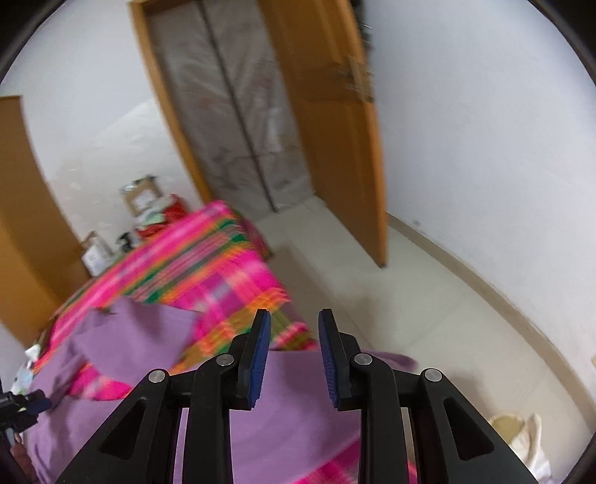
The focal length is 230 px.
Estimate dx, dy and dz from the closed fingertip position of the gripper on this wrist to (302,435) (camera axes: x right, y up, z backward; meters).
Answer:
(0.003, -0.112, -0.019)

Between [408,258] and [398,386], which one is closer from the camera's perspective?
[398,386]

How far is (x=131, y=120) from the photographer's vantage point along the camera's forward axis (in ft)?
2.911

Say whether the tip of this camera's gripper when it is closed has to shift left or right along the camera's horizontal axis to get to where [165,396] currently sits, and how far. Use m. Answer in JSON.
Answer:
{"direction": "left", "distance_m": 0.045}

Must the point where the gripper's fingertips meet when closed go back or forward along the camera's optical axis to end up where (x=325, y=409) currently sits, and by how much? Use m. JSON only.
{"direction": "forward", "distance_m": 0.034}

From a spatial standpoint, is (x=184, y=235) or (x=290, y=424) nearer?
(x=290, y=424)

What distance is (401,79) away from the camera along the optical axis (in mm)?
708

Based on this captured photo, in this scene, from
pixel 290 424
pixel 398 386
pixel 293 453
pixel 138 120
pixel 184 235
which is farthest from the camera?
pixel 138 120

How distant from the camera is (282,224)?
175.9 centimetres

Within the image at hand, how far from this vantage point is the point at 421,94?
0.671 meters

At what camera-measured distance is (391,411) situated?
51 mm

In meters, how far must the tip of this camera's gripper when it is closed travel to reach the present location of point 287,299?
0.151

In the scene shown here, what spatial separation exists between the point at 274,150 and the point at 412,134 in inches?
42.06

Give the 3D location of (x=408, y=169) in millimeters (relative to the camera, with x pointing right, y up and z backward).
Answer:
(577, 448, -1037)

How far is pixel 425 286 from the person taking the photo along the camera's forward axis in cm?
103.1

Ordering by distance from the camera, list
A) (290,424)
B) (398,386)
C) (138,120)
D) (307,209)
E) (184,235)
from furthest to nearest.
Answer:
(307,209)
(138,120)
(184,235)
(290,424)
(398,386)

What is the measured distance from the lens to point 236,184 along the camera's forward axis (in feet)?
5.428

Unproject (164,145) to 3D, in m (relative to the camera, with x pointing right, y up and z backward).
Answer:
(-0.779, 0.646, -1.068)

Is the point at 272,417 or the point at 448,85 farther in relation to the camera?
the point at 448,85

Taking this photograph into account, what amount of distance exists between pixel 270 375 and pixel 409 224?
1.300 m

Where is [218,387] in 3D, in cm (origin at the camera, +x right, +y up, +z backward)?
(-2.5, -4.2, -6.2)

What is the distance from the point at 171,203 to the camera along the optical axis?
1.092 metres

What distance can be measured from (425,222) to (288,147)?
1.154 meters

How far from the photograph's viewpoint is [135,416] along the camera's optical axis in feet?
0.152

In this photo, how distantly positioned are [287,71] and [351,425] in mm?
1699

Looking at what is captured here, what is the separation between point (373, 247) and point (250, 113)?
124.5cm

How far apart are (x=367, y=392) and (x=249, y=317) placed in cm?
22.2
